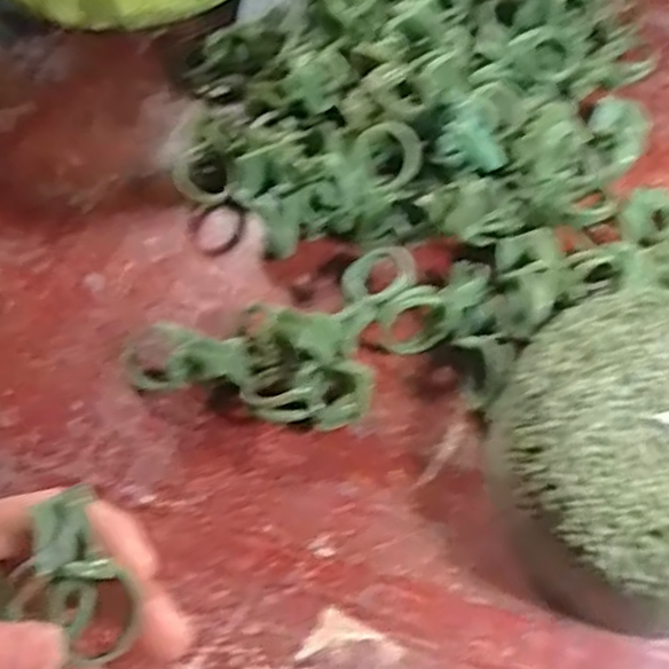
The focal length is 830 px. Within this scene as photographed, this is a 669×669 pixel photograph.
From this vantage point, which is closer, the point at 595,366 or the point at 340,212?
the point at 595,366

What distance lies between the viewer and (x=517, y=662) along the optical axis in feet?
0.901

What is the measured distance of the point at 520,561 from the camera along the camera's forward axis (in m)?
0.287

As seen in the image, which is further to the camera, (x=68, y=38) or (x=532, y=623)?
(x=68, y=38)

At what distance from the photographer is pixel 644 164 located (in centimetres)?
34.9

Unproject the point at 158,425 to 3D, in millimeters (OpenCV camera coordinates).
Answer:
(-62, 31, 320)

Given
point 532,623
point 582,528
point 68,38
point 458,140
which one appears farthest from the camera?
point 68,38

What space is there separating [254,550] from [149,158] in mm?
176

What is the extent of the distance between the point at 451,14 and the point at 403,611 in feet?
0.846

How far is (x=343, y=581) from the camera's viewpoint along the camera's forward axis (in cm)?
29.1

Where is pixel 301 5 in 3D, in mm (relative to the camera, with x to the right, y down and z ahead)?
(-15, -152, 372)

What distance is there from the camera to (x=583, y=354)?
27.1 cm

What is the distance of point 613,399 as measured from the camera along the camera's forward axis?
261 mm

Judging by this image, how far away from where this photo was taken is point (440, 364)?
32.1cm

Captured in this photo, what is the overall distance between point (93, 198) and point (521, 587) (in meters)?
0.233

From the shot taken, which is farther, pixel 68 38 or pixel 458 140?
pixel 68 38

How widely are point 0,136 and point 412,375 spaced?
0.212m

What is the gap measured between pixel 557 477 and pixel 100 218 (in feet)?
0.717

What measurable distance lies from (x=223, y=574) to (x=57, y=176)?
186mm

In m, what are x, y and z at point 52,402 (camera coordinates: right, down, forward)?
(-0.101, 0.023, 0.327)

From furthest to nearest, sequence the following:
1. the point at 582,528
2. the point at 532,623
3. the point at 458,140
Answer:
the point at 458,140, the point at 532,623, the point at 582,528

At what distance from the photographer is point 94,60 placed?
1.302ft

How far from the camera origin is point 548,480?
0.255 meters
